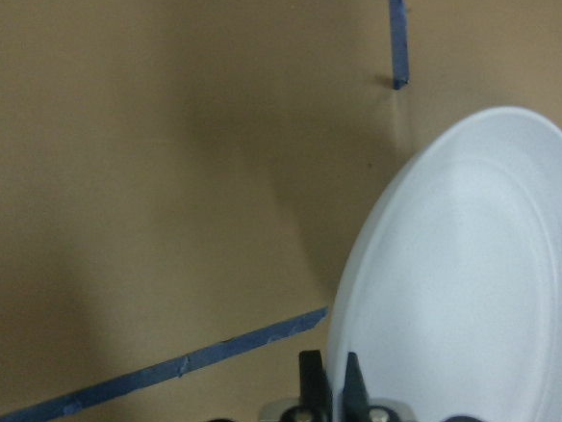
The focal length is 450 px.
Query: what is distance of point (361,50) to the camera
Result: Around 0.223 m
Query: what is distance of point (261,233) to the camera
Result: Around 0.223 m
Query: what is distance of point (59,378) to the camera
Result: Around 0.202 m
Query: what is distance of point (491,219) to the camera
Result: Around 0.203 m
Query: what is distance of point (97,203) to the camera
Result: Around 0.194 m
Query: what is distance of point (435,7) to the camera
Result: Around 0.233 m
